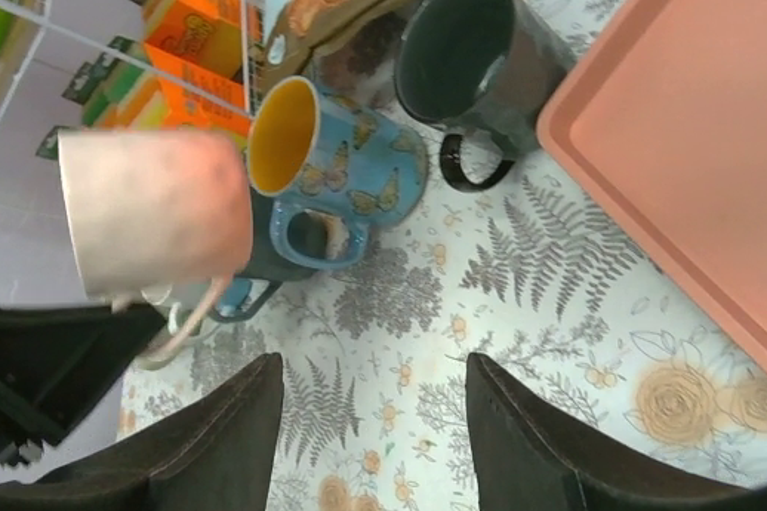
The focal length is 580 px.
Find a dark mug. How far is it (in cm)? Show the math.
Location: (481, 62)
Edges: (412, 19), (538, 145)
Size in pixels = √((538 - 412)² + (145 - 19)²) = 178 px
True size ≈ 11.3 cm
Distance = focal length · true size / size in pixels = 580 · 11.3 / 178 = 36.8 cm
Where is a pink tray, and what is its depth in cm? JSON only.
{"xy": [701, 120], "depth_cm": 30.5}
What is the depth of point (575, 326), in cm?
35.7
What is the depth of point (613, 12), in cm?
36.4
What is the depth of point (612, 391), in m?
0.336
